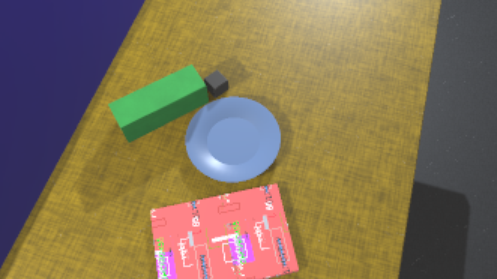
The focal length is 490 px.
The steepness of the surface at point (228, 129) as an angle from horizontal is 0 deg.
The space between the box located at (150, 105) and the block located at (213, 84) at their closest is 9 mm.
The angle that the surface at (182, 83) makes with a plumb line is 90 deg.
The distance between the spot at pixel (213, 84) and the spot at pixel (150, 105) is 125 mm.
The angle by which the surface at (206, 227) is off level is 0 deg.
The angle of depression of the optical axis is 64 deg.
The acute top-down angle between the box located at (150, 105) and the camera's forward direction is 61 deg.
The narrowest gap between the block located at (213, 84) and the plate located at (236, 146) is 13 mm.
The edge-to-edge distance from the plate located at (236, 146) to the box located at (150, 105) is 10 mm.
